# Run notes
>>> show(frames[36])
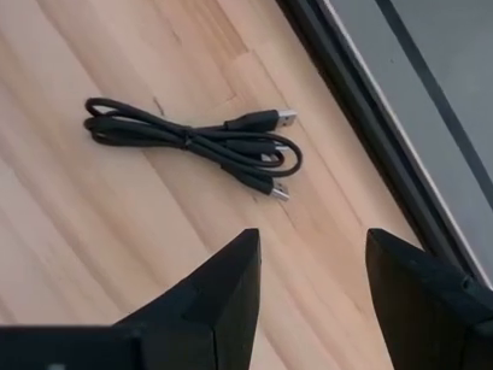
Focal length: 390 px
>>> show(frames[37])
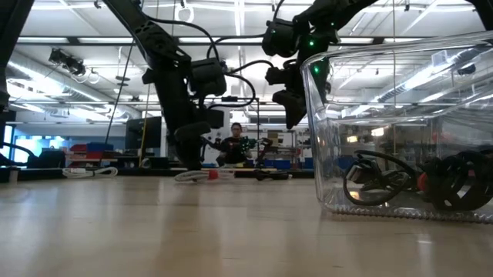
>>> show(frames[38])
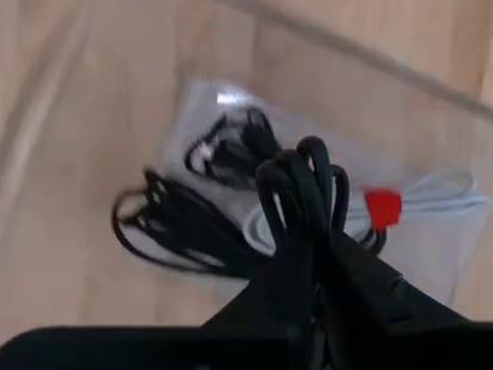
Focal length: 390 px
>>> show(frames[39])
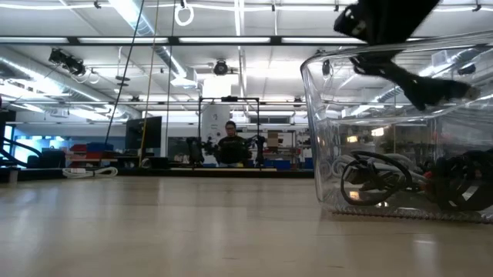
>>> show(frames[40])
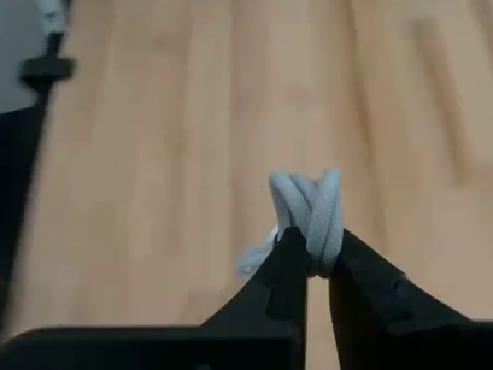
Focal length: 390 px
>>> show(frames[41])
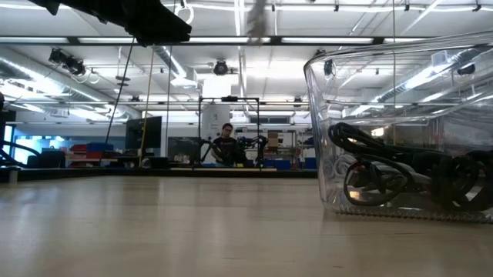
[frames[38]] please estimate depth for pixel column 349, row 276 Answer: 7.7 cm.
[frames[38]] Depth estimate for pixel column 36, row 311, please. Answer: 24.5 cm.
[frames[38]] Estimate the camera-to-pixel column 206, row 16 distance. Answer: 22.7 cm.
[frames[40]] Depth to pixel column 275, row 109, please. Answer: 39.3 cm.
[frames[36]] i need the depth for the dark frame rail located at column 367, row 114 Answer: 25.8 cm.
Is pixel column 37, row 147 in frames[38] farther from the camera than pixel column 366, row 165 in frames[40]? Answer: No.
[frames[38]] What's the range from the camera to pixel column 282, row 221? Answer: 10.9 cm.
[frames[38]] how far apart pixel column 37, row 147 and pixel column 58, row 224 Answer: 4.6 cm.
